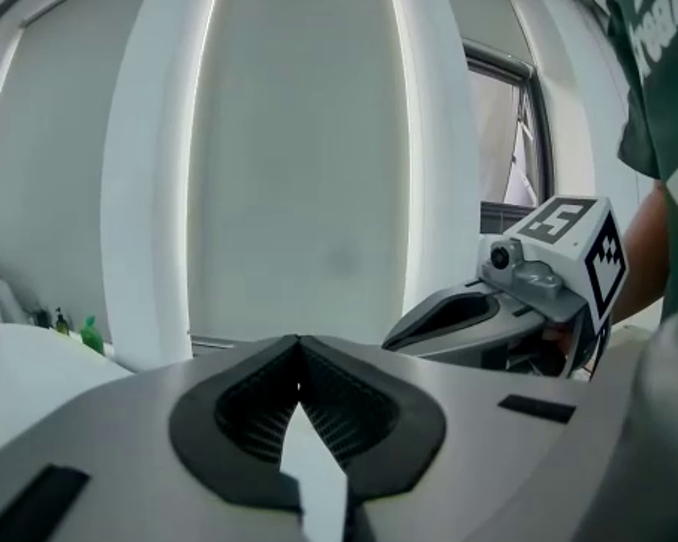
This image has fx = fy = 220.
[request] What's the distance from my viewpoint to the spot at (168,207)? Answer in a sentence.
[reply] Its depth is about 51.9 centimetres.
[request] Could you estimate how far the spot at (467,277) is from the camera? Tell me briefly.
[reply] Estimated at 61.7 centimetres.
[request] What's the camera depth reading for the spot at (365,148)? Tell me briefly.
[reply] Approximately 66.0 centimetres.
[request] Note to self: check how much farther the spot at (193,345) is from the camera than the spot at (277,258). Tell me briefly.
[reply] Around 11.8 centimetres deeper.
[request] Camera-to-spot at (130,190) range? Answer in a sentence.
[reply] The depth is 42.3 centimetres.
